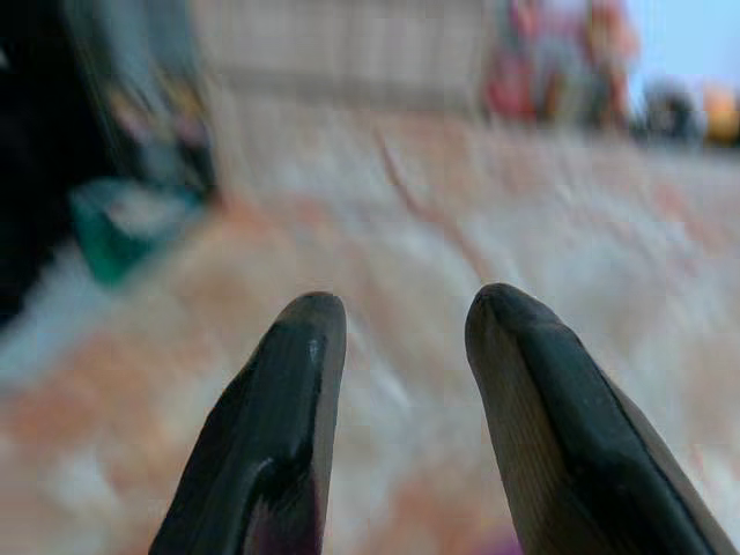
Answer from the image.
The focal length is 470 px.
the spot at pixel (597,45) observed depth: 112.3 cm
the spot at pixel (397,79) camera distance: 89.2 cm
nearer the camera, the spot at pixel (376,497) or the spot at pixel (466,215): the spot at pixel (376,497)
camera range to the spot at pixel (431,72): 87.1 cm
distance to the spot at pixel (313,81) minus distance to the spot at pixel (413,330): 57.8 cm
distance the spot at pixel (597,45) to the spot at pixel (413,330): 110.1 cm
